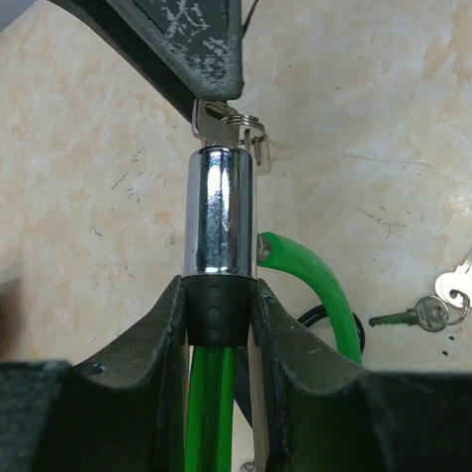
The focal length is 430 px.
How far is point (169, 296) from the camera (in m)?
0.122
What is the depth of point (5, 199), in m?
0.549
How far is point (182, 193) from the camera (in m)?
0.369
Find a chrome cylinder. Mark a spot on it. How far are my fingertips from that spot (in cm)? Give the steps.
Where the fingertips would meet: at (221, 290), depth ≈ 14.9 cm
Chrome cylinder: at (222, 165), depth ≈ 12.4 cm
Forward = object depth − fingertip depth = 12.4 − 14.9 = -2.5 cm
Right of the fingertips ≈ 0.0 cm
Down from the fingertips ≈ -3.9 cm
Total distance = √(forward² + right² + down²) = √((-2.5)² + 0.0² + (-3.9)²) = 4.6 cm
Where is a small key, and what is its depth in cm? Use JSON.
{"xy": [469, 276], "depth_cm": 22.8}
